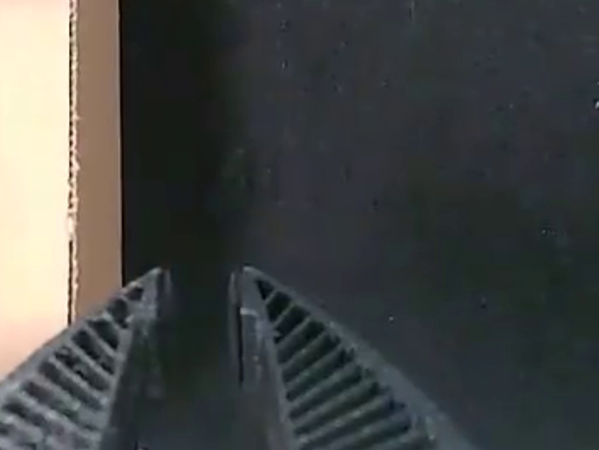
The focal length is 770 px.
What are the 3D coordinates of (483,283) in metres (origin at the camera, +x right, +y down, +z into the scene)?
(0.046, 0.014, 0.197)

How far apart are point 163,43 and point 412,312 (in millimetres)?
98

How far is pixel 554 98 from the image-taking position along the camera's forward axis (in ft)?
0.67

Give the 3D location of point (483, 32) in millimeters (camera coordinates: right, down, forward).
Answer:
(48, -51, 207)

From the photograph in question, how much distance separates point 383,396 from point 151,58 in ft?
0.44

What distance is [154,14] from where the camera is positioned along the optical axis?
0.21 meters

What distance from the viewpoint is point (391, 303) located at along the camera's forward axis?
19.7 cm

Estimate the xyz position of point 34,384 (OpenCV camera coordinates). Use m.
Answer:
(-0.035, 0.021, 0.101)

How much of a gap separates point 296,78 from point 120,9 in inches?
2.11

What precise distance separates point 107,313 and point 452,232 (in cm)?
10.7

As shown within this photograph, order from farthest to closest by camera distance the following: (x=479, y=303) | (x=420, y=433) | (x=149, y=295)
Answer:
(x=479, y=303) > (x=149, y=295) > (x=420, y=433)

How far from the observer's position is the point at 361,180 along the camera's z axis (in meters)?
0.20

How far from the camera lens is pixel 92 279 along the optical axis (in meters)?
0.16

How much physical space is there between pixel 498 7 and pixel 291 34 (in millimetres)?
55

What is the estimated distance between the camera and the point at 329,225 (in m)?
0.20

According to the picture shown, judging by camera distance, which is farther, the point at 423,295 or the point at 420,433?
the point at 423,295

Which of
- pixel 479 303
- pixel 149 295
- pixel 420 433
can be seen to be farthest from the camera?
pixel 479 303

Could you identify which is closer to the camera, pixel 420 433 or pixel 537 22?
pixel 420 433

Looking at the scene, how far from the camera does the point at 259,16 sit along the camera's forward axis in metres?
0.21

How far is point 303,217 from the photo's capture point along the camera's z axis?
0.20m

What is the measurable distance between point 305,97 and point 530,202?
6.3 centimetres

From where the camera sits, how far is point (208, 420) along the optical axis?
0.635 feet

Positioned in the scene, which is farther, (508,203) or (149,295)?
(508,203)
